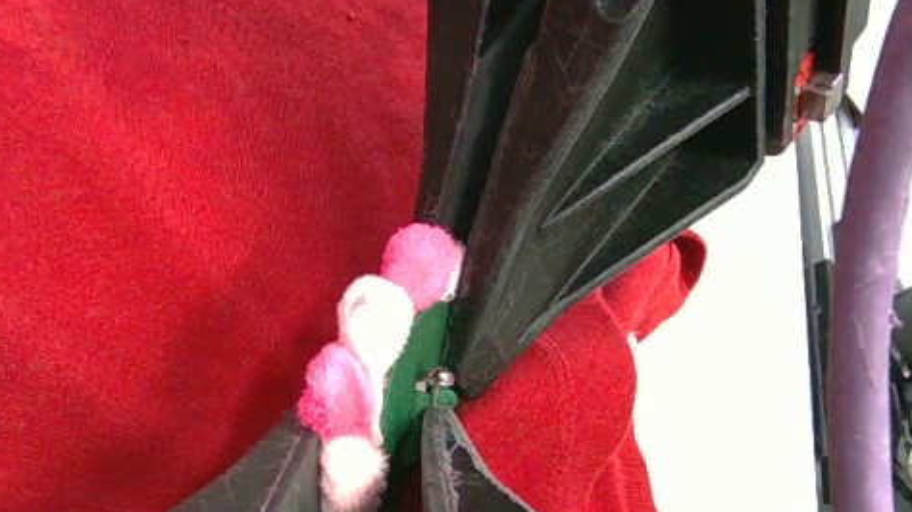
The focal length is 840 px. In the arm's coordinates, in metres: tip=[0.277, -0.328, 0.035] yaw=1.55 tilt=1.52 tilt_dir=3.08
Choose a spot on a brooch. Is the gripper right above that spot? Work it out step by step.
Brooch: at (372, 328)
Where the gripper would land: (374, 422)
Error right in the picture ≈ -0.016 m
Error up in the picture ≈ 0.004 m
Picture right, in the arm's axes = (cos(yaw), sin(yaw)) = (cos(1.55), sin(1.55)) = (0.021, 1.000)
Picture up, in the arm's axes = (-sin(yaw), cos(yaw)) = (-1.000, 0.021)
Move = error right · picture right + error up · picture up = -0.016 · (0.021, 1.000) + 0.004 · (-1.000, 0.021) = (-0.004, -0.016) m
New position = tip + move = (0.277, -0.328) + (-0.004, -0.016) = (0.273, -0.344) m
Distance to move = √((-0.004)² + (-0.016)²) = 0.016 m
Lined up (within 0.02 m)? 0.016 < 0.02, so yes
